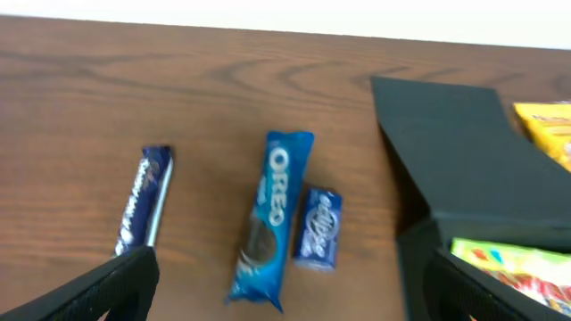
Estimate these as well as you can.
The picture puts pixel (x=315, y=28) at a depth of 0.487 m.
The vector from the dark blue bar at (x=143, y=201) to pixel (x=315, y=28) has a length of 0.382 m.
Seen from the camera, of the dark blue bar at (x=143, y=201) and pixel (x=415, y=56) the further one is pixel (x=415, y=56).
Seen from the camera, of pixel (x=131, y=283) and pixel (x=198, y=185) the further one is pixel (x=198, y=185).
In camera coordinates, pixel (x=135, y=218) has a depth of 0.273 m.
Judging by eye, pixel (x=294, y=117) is 0.384 m from the camera.
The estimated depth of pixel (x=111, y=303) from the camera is 0.073 m.
